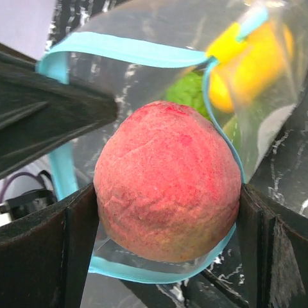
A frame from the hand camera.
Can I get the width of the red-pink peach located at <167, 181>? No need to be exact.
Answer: 6 cm.
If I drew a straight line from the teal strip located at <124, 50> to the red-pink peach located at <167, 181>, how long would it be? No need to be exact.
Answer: 6 cm.
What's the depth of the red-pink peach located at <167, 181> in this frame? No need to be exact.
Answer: 11 cm.
